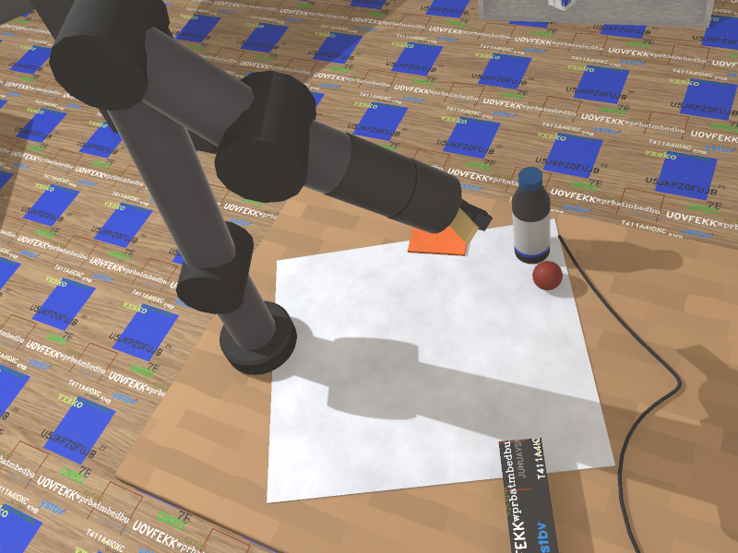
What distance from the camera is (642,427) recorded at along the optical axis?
2.901ft

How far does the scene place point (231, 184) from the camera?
656mm

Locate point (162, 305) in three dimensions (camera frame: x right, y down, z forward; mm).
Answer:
(-552, 78, 1995)

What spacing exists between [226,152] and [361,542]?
1.621 ft

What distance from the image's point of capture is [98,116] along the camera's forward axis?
2.531 metres

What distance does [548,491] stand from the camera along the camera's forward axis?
0.822 metres

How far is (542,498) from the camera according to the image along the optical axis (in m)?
0.819

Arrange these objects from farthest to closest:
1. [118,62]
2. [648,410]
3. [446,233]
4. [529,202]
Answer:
[446,233] → [529,202] → [648,410] → [118,62]

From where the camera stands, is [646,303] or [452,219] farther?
[646,303]

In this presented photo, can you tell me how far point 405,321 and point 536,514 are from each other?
32.5 cm

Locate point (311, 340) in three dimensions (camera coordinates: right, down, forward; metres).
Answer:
(-0.081, 0.090, 1.042)

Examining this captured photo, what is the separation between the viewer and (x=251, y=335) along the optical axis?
38.66 inches

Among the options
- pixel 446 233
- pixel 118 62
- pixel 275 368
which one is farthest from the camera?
pixel 446 233

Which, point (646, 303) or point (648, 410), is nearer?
point (648, 410)

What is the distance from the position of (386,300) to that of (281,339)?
0.522ft

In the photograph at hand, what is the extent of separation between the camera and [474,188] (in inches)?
79.74

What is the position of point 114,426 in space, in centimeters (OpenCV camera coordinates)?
(-61.6, 36.3, 180.4)

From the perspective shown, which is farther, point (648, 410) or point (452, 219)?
point (648, 410)

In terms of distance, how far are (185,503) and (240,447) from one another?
95mm

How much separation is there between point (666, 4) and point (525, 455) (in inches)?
75.66

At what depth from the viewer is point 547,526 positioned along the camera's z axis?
80.0 cm

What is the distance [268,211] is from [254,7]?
101.7 cm

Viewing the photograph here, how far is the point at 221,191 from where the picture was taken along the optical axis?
86.85 inches
